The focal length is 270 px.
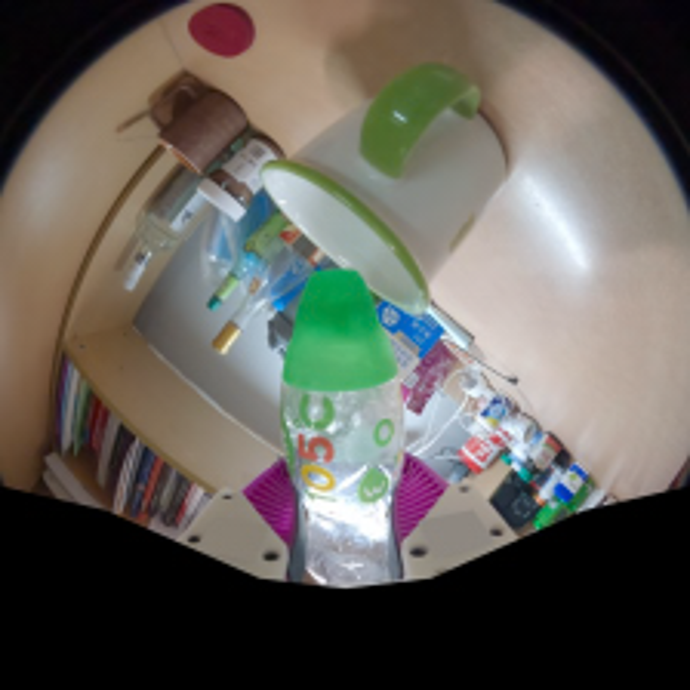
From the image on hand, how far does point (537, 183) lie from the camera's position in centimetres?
9.3

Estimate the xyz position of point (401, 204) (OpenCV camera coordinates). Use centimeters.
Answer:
(1.8, -4.5, 7.8)

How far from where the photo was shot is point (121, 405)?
312 millimetres

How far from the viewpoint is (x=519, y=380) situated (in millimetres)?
367

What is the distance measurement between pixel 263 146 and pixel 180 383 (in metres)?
0.51

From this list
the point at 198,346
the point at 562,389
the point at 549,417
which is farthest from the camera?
the point at 198,346

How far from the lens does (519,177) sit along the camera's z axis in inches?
3.98

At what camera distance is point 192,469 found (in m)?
0.34

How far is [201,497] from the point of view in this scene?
0.38m

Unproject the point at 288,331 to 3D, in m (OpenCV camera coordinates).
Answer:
(-0.084, -0.019, 0.390)

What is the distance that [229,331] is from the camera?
0.39m

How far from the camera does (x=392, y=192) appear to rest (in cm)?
7.6

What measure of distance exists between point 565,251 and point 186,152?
0.36 meters

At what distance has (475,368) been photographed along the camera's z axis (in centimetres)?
51.2

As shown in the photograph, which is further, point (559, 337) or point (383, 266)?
point (559, 337)

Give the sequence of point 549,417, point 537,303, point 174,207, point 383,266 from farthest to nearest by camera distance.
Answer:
point 549,417 > point 174,207 > point 537,303 > point 383,266

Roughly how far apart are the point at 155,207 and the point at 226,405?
1.864 ft

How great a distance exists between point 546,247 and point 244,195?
0.32 metres

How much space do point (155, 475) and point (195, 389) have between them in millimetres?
255

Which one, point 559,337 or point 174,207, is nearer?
point 559,337

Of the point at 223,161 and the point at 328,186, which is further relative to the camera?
the point at 223,161

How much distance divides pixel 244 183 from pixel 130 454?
452mm

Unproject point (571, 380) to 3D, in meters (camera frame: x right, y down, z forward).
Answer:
(0.252, 0.041, 0.216)
